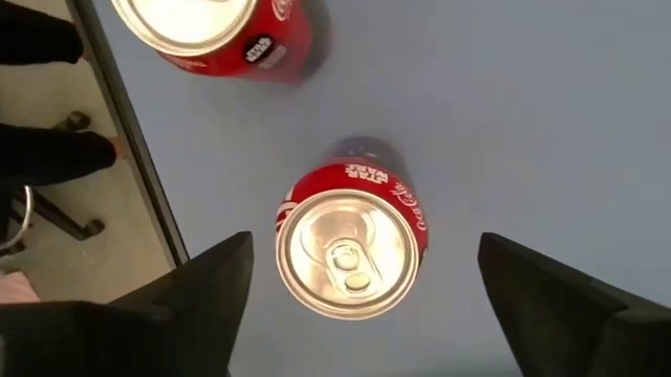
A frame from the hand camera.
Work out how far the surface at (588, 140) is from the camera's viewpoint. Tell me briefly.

20.7 centimetres.

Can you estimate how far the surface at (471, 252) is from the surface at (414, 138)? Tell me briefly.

About 8.8 centimetres, straight-line.

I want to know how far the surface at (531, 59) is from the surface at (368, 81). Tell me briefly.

I get 9.7 centimetres.

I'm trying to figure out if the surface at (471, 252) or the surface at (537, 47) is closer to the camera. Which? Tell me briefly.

The surface at (537, 47) is closer to the camera.

